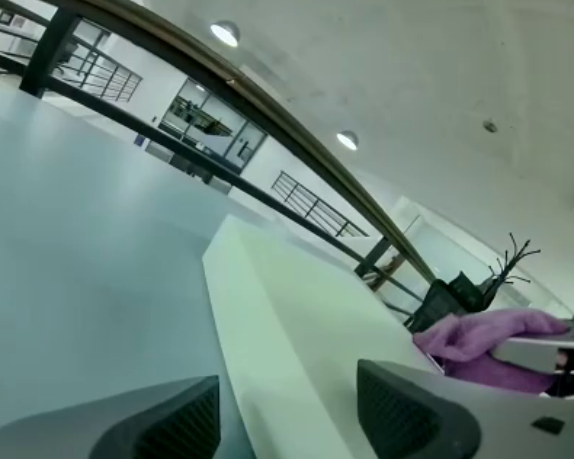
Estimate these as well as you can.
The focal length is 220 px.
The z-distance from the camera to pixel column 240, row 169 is 723.1 centimeters.
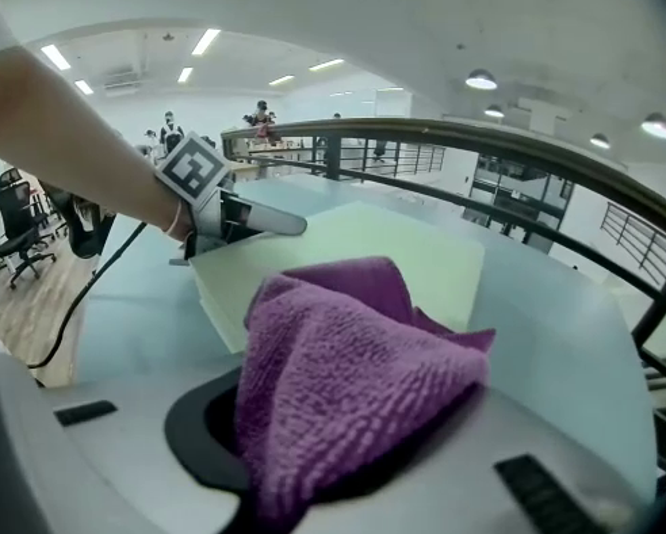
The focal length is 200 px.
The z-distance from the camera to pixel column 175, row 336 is 18.0 centimeters.
